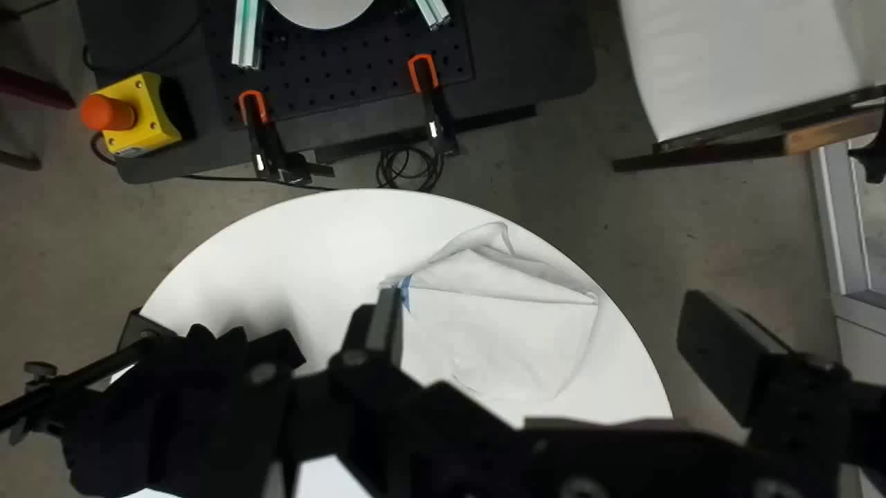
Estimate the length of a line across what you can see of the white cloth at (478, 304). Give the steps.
True span: about 24.7 cm
Edge pixels: (425, 263), (573, 376)
Span in pixels = sqrt((573 - 425)^2 + (376 - 263)^2) = 186 px
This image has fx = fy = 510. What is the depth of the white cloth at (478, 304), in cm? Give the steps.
Distance = focal length * true span / span in pixels = 510 * 24.7 / 186 = 67.7 cm
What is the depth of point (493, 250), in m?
0.708
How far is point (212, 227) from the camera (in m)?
1.582
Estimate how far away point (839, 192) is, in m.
1.299
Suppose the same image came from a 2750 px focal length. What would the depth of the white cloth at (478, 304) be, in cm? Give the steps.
Distance = focal length * true span / span in pixels = 2750 * 24.7 / 186 = 365.2 cm
